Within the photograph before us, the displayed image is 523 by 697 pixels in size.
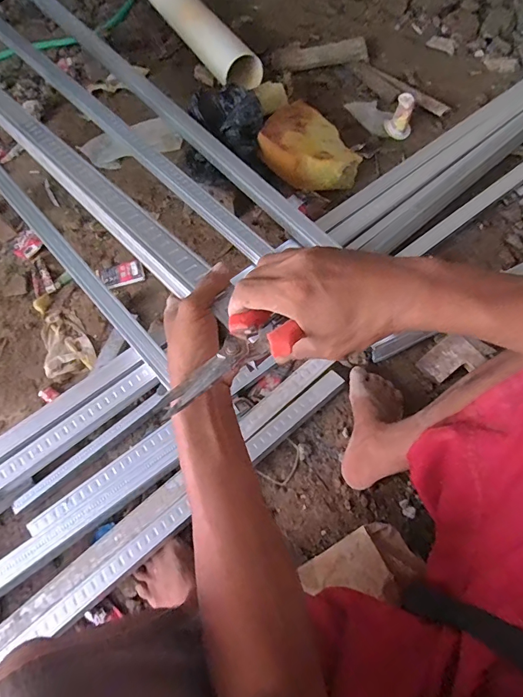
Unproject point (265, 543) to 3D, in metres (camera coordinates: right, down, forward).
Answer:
(0.002, 0.145, 0.312)

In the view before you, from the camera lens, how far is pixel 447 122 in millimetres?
1054

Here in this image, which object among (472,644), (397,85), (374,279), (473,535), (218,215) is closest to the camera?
(374,279)

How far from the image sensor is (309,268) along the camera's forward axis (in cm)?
27.4

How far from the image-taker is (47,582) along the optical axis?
66.2 cm

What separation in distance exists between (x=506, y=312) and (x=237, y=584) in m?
0.253

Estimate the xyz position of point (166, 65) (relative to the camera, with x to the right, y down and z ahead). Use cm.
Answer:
(-29.8, -88.6, 124.1)

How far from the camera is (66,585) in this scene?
2.052 ft

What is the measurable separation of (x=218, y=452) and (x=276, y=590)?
104 millimetres

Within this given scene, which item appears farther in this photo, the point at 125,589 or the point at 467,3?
the point at 467,3

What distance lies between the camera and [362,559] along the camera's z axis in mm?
540

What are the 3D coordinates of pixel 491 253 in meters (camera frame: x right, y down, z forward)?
(0.488, -0.204, 0.876)

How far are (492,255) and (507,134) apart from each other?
29.8 centimetres

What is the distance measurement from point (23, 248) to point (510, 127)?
3.866 feet

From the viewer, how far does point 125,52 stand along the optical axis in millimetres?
1229

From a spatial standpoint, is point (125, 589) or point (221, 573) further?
point (125, 589)

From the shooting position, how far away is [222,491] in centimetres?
31.5

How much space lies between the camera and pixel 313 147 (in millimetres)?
903

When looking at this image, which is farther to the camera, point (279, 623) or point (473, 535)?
point (473, 535)

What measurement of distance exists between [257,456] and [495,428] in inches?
15.12

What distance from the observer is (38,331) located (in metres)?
0.863

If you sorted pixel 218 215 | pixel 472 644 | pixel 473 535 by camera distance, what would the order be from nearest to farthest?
1. pixel 472 644
2. pixel 473 535
3. pixel 218 215

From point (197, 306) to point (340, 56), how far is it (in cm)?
116.4
